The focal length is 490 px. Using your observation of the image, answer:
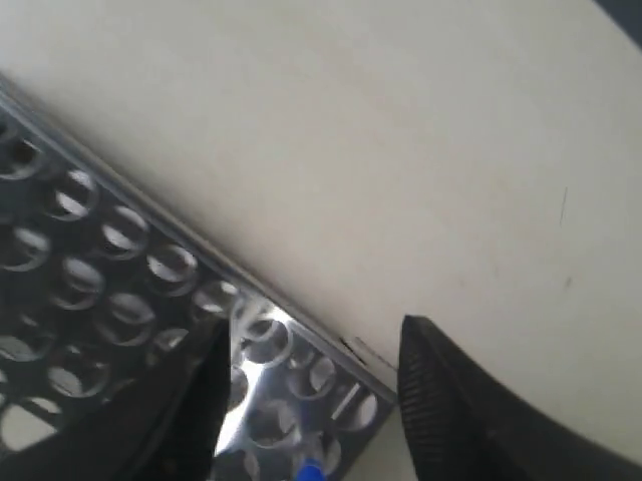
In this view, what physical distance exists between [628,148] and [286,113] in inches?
9.83

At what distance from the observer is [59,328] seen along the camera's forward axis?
0.195 meters

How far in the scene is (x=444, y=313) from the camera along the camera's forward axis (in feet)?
1.082

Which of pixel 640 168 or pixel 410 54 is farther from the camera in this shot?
pixel 640 168

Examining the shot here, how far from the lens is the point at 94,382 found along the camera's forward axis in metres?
0.199

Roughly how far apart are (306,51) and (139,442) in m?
0.278

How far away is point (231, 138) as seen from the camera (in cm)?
29.8

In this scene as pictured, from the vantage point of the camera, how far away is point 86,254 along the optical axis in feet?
0.647

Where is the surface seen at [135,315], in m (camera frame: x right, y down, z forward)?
(-0.075, 0.039, 0.202)

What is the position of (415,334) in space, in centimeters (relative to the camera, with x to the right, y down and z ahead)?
(2.0, 2.4, 10.5)

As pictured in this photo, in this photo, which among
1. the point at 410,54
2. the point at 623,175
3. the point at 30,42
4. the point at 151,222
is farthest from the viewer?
the point at 623,175

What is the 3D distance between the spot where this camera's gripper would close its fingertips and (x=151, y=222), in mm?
109

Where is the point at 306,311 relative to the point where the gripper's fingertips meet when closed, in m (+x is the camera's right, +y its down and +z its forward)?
(-0.008, 0.025, 0.188)

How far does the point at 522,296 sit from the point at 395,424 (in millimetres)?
122

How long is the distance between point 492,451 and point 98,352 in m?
0.174

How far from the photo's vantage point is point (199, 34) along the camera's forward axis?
294mm

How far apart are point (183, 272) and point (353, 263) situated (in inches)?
5.31

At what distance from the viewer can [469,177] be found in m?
0.333

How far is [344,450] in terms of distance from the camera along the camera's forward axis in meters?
0.220

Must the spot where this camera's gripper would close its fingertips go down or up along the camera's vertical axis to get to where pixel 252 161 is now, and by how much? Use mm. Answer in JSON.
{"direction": "up", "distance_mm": 67}

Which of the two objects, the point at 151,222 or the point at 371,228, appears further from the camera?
the point at 371,228

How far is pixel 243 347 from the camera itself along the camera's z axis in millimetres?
211

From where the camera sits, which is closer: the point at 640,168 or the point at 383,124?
the point at 383,124

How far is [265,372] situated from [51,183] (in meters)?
0.116

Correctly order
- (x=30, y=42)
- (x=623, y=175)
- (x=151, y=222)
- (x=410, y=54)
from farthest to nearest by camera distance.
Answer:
(x=623, y=175), (x=410, y=54), (x=30, y=42), (x=151, y=222)

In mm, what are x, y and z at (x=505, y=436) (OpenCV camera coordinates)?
(26, 31, 70)

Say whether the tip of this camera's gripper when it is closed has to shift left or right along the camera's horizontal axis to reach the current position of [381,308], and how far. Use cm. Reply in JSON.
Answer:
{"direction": "right", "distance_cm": 4.1}
